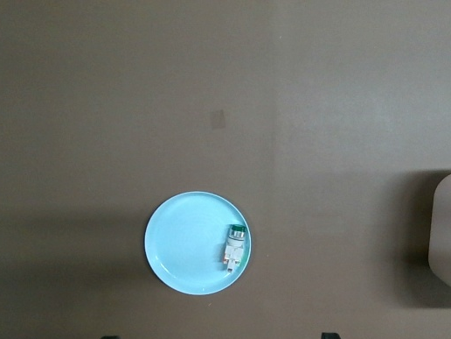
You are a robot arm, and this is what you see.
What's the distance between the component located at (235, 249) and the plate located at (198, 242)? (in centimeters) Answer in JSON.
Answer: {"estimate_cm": 7.3}
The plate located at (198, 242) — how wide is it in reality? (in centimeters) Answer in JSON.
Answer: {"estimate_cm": 18.6}
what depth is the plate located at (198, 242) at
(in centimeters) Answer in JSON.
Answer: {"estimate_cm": 60.2}
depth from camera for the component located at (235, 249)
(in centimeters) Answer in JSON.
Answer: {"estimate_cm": 57.2}
